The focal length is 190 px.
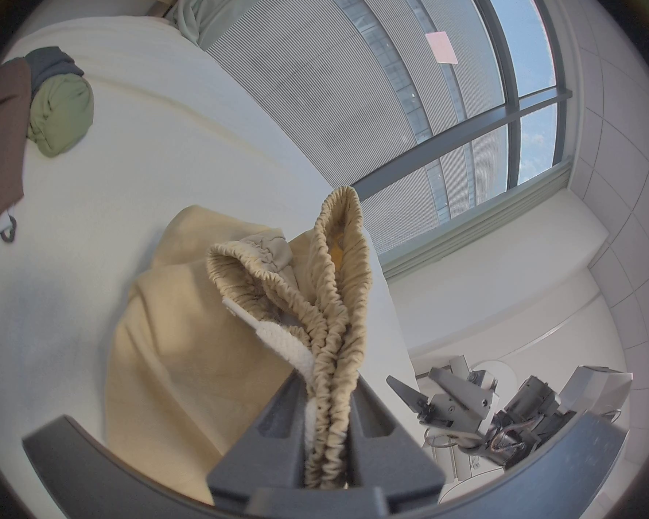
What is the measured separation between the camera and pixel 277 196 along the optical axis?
45.5 cm

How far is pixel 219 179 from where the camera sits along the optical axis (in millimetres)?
296

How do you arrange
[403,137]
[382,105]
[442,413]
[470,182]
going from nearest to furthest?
1. [442,413]
2. [382,105]
3. [403,137]
4. [470,182]

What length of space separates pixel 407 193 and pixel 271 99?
1.167m

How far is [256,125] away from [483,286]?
2.083m

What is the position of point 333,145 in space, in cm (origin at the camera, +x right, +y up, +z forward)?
(5.8, 74.4, 113.6)

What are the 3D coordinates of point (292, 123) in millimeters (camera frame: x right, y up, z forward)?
(-187, 817, 984)

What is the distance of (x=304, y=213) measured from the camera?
1.810ft

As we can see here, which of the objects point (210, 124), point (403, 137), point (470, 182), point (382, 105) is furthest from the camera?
point (470, 182)

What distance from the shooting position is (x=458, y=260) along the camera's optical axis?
5.534 ft

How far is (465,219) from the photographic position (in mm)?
1438

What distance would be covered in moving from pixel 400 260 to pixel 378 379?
142.2 cm

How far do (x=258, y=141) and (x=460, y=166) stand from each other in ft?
5.074

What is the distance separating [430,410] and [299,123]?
1329mm

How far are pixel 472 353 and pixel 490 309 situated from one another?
62.8cm

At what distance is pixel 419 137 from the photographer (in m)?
1.127

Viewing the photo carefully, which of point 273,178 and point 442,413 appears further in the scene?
point 273,178

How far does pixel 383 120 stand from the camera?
1027 millimetres

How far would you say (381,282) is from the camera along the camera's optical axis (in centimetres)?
107.7

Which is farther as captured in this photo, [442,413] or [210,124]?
[210,124]

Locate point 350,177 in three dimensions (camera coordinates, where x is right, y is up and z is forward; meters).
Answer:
(0.190, 0.606, 1.331)

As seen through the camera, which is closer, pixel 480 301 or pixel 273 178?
pixel 273 178

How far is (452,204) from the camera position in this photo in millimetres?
1544
